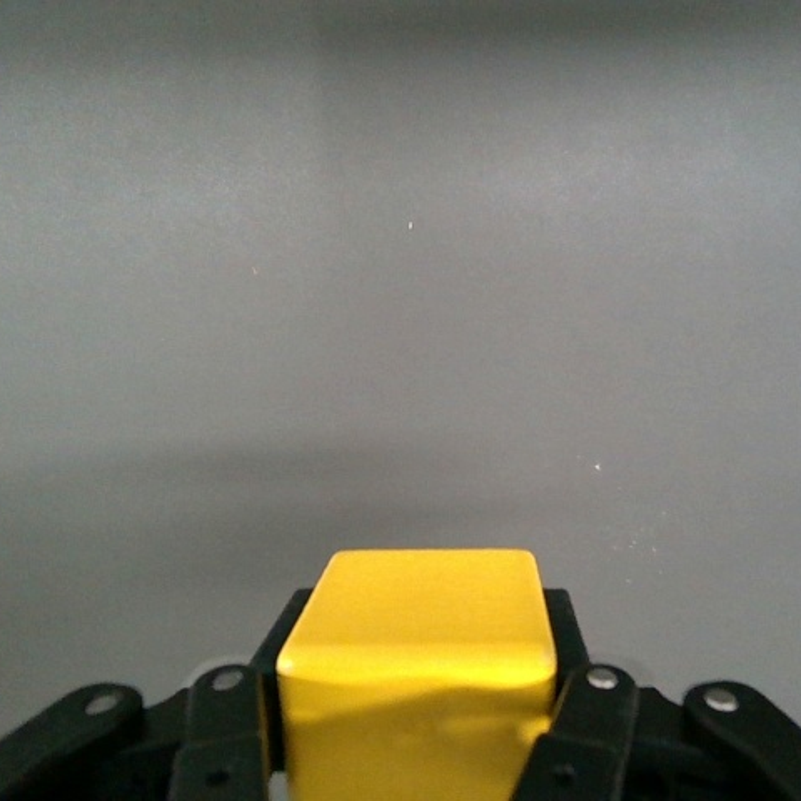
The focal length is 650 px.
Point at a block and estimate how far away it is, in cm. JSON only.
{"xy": [419, 668], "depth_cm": 11.4}
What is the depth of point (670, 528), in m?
0.52
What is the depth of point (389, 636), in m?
0.12
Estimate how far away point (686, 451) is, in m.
0.51
